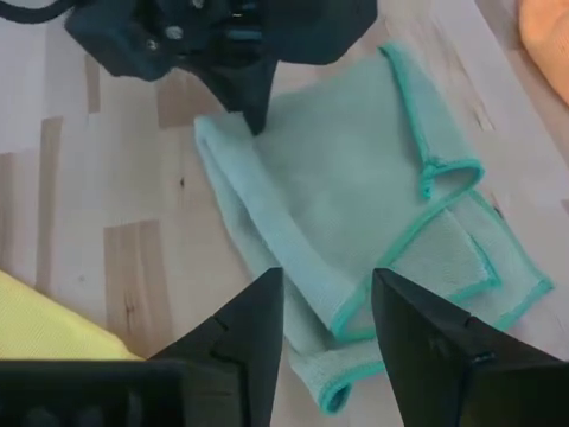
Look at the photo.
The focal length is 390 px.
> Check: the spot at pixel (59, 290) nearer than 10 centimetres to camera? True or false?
false
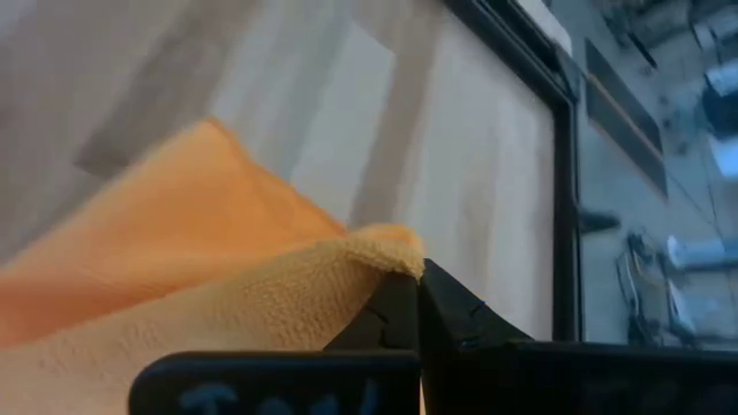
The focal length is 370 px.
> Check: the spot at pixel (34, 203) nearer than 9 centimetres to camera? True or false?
false
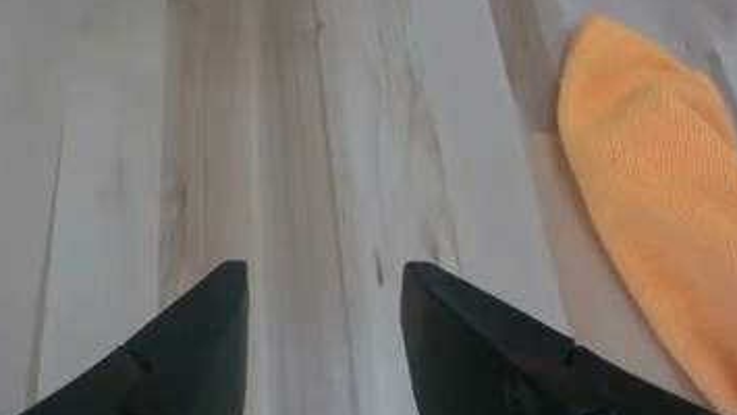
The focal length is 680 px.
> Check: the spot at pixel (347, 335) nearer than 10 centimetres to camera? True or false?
false
